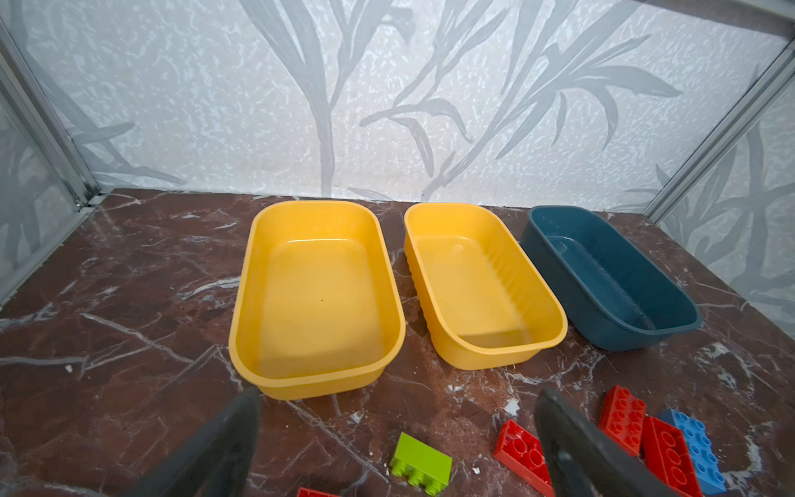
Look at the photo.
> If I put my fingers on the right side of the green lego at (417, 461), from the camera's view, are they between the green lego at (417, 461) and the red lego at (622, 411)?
Yes
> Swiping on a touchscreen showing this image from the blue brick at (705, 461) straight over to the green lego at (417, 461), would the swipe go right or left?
Left
